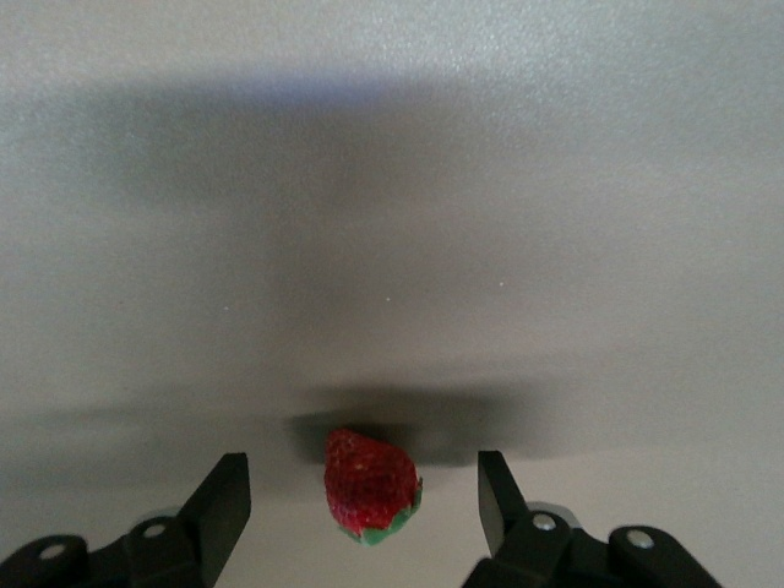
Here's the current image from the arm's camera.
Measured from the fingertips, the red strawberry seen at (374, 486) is 16 millimetres away.
